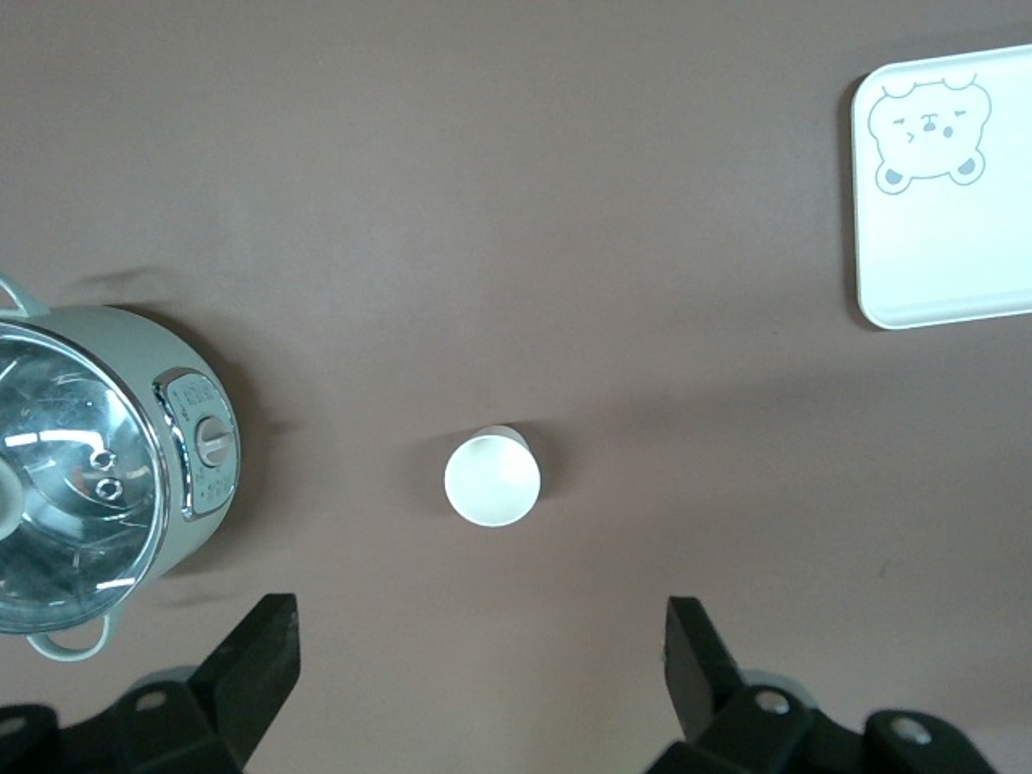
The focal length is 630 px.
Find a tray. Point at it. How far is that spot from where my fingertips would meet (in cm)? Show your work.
Where the fingertips would meet: at (481, 630), depth ~ 16.4 cm
Tray: at (952, 242), depth ~ 54.5 cm
Forward = object depth - fingertip depth = 54.5 - 16.4 = 38.1 cm
Right of the fingertips ~ 39.0 cm
Down from the fingertips ~ -19.6 cm
Distance = sqrt(forward**2 + right**2 + down**2) = sqrt(38.1**2 + 39.0**2 + (-19.6)**2) = 57.9 cm
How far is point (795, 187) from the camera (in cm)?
54.1
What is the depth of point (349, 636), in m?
0.619
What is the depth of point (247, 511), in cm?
59.8
